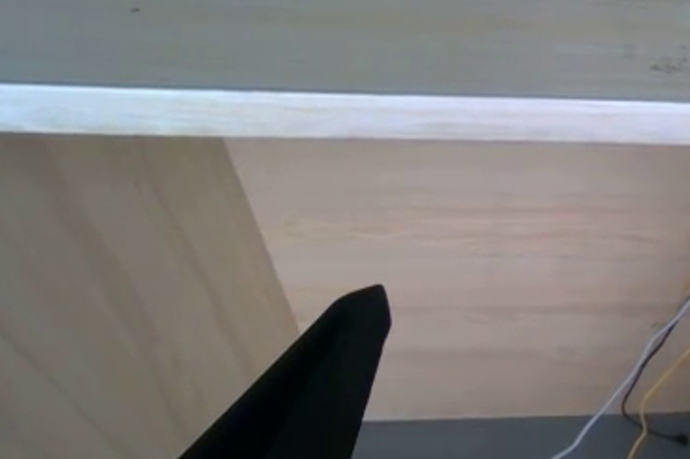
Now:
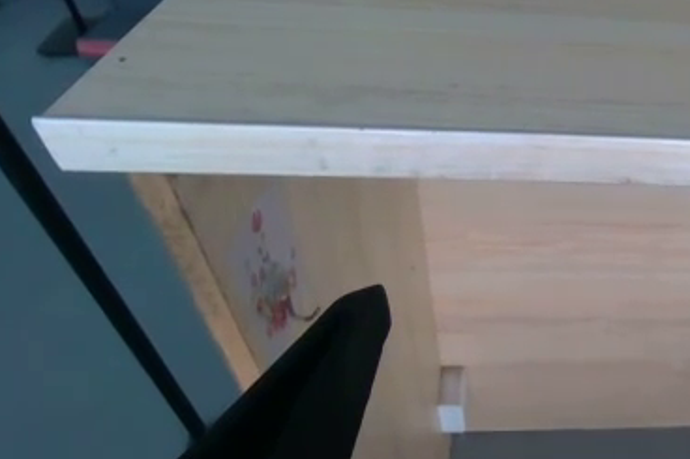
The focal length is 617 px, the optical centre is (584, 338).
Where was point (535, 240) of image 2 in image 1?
[368, 226]
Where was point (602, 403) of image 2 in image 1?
[482, 391]
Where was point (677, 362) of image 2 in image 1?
[547, 349]
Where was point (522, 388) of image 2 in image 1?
[396, 375]
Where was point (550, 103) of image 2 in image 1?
out of view
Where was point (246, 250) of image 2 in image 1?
out of view
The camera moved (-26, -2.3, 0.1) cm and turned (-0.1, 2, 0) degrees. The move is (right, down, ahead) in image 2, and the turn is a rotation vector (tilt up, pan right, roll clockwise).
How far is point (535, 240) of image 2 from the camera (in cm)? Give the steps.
Same point in image 1: (368, 226)
Lens distortion: small
With the camera's turn undone = (368, 226) rotated by (0.1, -2, 0) degrees = (343, 223)
Disparity in x = 343 − 535 = -192 px
Pixels from centre = 343 − 584 = -241 px
Depth = (focal length × move right − pixels from centre × move ahead) / disparity = (617 × (-26) − (-241) × 0.1) / (-192) = (-16042 − (-24.1)) / (-192) = -16017.9 / (-192) = 83.4 cm
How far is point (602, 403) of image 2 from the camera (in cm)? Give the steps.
Same point in image 1: (482, 391)
Lens distortion: small
With the camera's turn undone = (482, 391) rotated by (0.1, -2, 0) degrees = (460, 390)
Disparity in x = 460 − 602 = -142 px
Pixels from centre = 460 − 584 = -124 px
Depth = (focal length × move right − pixels from centre × move ahead) / disparity = (617 × (-26) − (-124) × 0.1) / (-142) = (-16042 − (-12.4)) / (-142) = -16029.6 / (-142) = 112.9 cm
